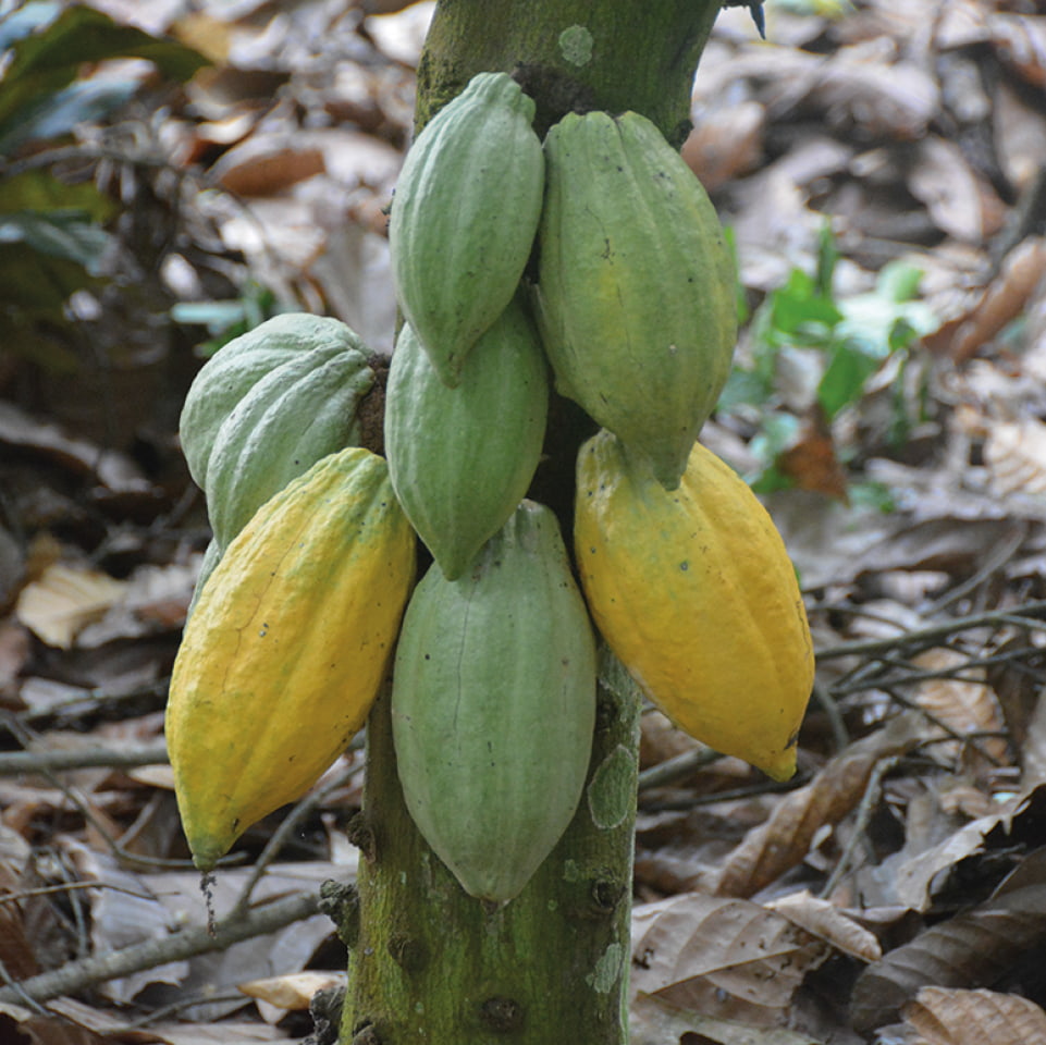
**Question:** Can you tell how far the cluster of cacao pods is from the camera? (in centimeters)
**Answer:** 70.1 centimetres

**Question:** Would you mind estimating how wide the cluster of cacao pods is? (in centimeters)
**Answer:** 24.5 centimetres

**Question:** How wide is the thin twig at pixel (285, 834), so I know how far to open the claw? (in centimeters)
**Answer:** 0.7 centimetres

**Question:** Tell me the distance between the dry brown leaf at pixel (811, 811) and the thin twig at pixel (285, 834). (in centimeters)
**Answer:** 29.1 centimetres

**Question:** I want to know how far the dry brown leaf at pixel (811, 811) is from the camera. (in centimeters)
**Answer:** 106.5 centimetres

